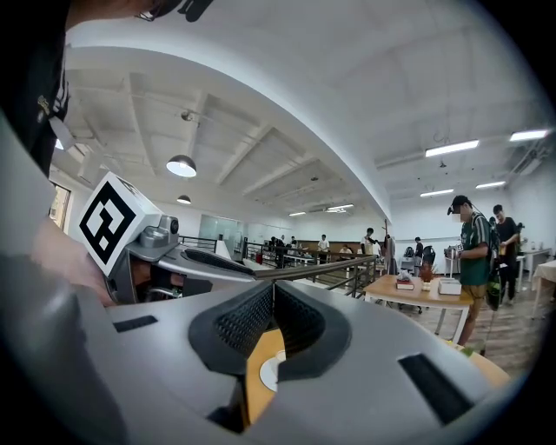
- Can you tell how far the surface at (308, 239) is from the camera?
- 607 centimetres or so.
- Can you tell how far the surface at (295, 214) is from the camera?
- 638 centimetres or so.
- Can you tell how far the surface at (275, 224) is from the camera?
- 634 centimetres or so.
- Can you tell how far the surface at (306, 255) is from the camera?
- 430 centimetres or so.
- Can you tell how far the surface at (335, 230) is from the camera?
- 596 centimetres or so.
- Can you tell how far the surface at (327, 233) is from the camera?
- 604 centimetres or so.
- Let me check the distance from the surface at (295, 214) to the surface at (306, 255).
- Estimated: 253 centimetres.
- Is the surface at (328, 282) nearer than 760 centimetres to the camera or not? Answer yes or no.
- Yes
